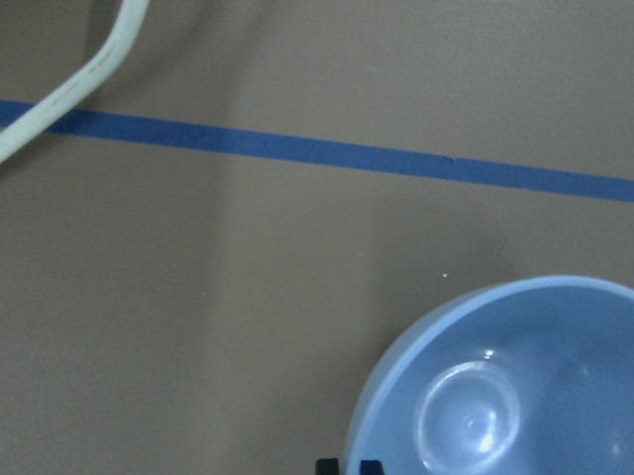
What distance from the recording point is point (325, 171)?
0.191 m

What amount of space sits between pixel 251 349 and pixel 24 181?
107 mm

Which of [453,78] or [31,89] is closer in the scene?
[31,89]

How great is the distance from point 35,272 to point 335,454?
0.461ft

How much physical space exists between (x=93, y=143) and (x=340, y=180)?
97 millimetres

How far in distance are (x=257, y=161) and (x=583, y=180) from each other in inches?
5.81

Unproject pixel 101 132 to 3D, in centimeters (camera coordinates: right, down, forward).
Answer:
(-8.2, -4.1, 17.5)

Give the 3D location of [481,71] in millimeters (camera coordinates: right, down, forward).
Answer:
(72, -73, 200)

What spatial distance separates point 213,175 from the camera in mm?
183

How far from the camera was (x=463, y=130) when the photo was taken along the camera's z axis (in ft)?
0.654

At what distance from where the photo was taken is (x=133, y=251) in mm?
178

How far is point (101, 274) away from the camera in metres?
0.176

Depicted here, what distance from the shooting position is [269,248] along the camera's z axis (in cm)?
18.8

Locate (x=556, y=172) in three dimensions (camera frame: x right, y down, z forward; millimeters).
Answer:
(108, -30, 207)

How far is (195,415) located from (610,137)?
0.219m

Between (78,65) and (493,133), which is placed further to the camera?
(493,133)

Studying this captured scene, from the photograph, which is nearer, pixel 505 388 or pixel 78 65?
pixel 78 65

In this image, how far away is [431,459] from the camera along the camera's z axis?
191 mm

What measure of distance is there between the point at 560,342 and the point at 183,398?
0.152 metres

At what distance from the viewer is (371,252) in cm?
19.5

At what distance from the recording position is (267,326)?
189mm
